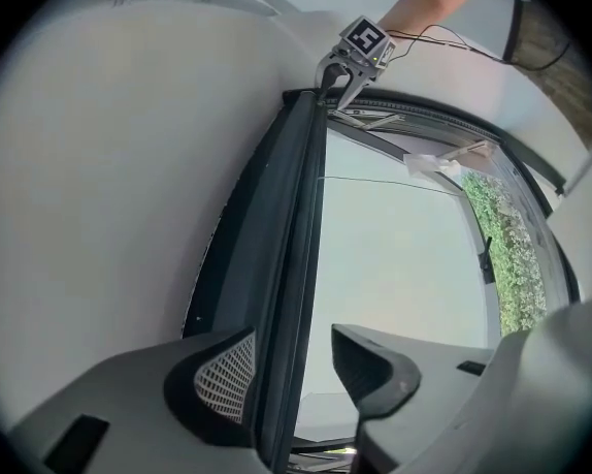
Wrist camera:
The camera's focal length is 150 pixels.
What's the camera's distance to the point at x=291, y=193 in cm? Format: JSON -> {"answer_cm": 19.6}
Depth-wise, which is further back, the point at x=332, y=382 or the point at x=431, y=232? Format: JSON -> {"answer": "point at x=431, y=232"}
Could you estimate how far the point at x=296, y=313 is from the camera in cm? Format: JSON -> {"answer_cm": 14.2}
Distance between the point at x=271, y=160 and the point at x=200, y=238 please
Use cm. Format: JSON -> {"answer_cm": 15.3}
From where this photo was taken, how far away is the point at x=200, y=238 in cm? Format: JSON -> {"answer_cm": 20.0}
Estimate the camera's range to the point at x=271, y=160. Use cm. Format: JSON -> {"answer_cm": 22.3}
